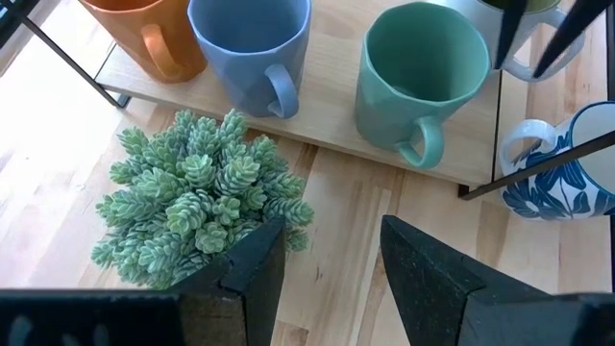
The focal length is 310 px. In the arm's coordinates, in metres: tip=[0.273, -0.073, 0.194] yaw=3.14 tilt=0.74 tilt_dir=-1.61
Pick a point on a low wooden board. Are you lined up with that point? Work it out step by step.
Low wooden board: pixel (331, 144)
Where the gripper would land if lowered vertically: (314, 276)
Gap right in the picture ≈ 0.015 m
Gap up in the picture ≈ 0.116 m
Picture right, in the arm's axes = (cos(yaw), sin(yaw)) = (cos(3.14), sin(3.14)) = (-1.000, 0.002)
Picture up, in the arm's axes = (-sin(yaw), cos(yaw)) = (-0.002, -1.000)
Move = gap right * picture right + gap up * picture up = 0.015 * (-1.000, 0.002) + 0.116 * (-0.002, -1.000) = (-0.015, -0.116) m
Goal = tip + move = (0.273, -0.073) + (-0.015, -0.116) = (0.258, -0.189) m
Distance to move = sqrt((-0.015)^2 + (-0.116)^2) = 0.117 m
Lined up (within 0.02 m)? 0.117 >= 0.02, so no
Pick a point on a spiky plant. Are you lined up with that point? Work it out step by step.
Spiky plant: pixel (197, 196)
Where the gripper would land if lowered vertically: (314, 276)
Gap right in the picture ≈ -0.074 m
Gap up in the picture ≈ 0.034 m
Picture right, in the arm's axes = (cos(yaw), sin(yaw)) = (cos(3.14), sin(3.14)) = (-1.000, 0.002)
Picture up, in the arm's axes = (-sin(yaw), cos(yaw)) = (-0.002, -1.000)
Move = gap right * picture right + gap up * picture up = -0.074 * (-1.000, 0.002) + 0.034 * (-0.002, -1.000) = (0.074, -0.034) m
Goal = tip + move = (0.273, -0.073) + (0.074, -0.034) = (0.347, -0.107) m
Distance to move = sqrt(0.074^2 + (-0.034)^2) = 0.081 m
Lined up (within 0.02 m)? 0.081 >= 0.02, so no
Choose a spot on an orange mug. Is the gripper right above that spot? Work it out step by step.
Orange mug: pixel (144, 28)
Where the gripper would land if lowered vertically: (314, 276)
Gap right in the picture ≈ -0.130 m
Gap up in the picture ≈ 0.166 m
Picture right, in the arm's axes = (cos(yaw), sin(yaw)) = (cos(3.14), sin(3.14)) = (-1.000, 0.002)
Picture up, in the arm's axes = (-sin(yaw), cos(yaw)) = (-0.002, -1.000)
Move = gap right * picture right + gap up * picture up = -0.130 * (-1.000, 0.002) + 0.166 * (-0.002, -1.000) = (0.130, -0.166) m
Goal = tip + move = (0.273, -0.073) + (0.130, -0.166) = (0.403, -0.239) m
Distance to move = sqrt(0.130^2 + (-0.166)^2) = 0.211 m
Lined up (within 0.02 m)? 0.211 >= 0.02, so no
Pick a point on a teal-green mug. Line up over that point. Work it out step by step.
Teal-green mug: pixel (417, 78)
Where the gripper would land if lowered vertically: (314, 276)
Gap right in the picture ≈ 0.093 m
Gap up in the picture ≈ 0.166 m
Picture right, in the arm's axes = (cos(yaw), sin(yaw)) = (cos(3.14), sin(3.14)) = (-1.000, 0.002)
Picture up, in the arm's axes = (-sin(yaw), cos(yaw)) = (-0.002, -1.000)
Move = gap right * picture right + gap up * picture up = 0.093 * (-1.000, 0.002) + 0.166 * (-0.002, -1.000) = (-0.093, -0.166) m
Goal = tip + move = (0.273, -0.073) + (-0.093, -0.166) = (0.180, -0.239) m
Distance to move = sqrt((-0.093)^2 + (-0.166)^2) = 0.190 m
Lined up before moving (within 0.02 m)? 0.190 >= 0.02, so no
